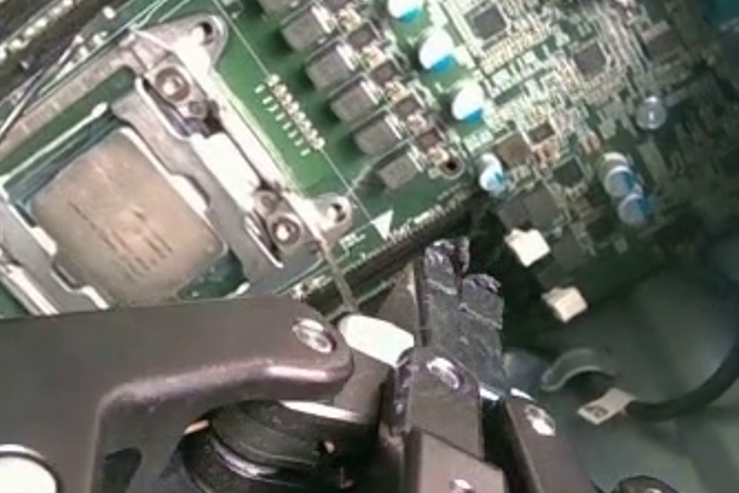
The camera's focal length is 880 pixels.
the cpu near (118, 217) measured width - 4.4 centimetres
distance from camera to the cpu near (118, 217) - 22.9 centimetres
